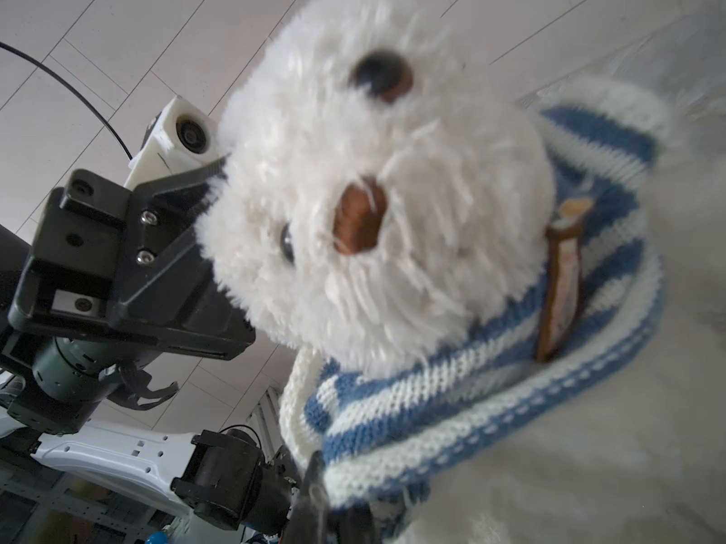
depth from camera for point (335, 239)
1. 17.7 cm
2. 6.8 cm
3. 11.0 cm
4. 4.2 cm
2
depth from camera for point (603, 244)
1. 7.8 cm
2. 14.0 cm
1
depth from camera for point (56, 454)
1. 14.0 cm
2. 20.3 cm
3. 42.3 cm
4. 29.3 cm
4
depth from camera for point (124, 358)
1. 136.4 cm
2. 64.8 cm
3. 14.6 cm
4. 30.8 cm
3
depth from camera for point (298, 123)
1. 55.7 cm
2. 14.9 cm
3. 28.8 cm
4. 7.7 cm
4
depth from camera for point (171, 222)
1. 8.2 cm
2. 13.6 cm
2
